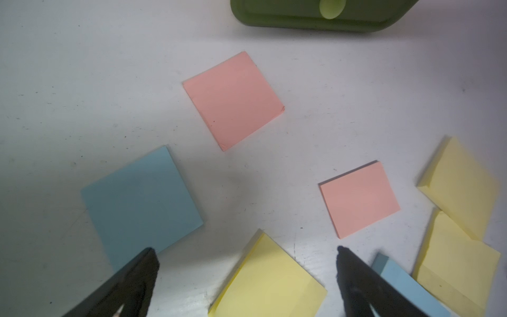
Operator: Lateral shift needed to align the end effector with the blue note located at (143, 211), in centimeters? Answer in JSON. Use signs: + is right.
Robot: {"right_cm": -9.4}
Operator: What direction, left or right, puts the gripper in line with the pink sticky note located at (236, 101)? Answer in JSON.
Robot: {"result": "left"}
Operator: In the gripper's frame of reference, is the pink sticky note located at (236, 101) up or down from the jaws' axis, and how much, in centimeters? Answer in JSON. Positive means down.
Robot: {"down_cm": -5.2}
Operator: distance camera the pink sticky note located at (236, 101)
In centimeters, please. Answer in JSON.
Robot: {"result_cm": 18.6}
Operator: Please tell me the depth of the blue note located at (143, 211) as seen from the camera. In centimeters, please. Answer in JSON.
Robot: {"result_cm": 15.5}
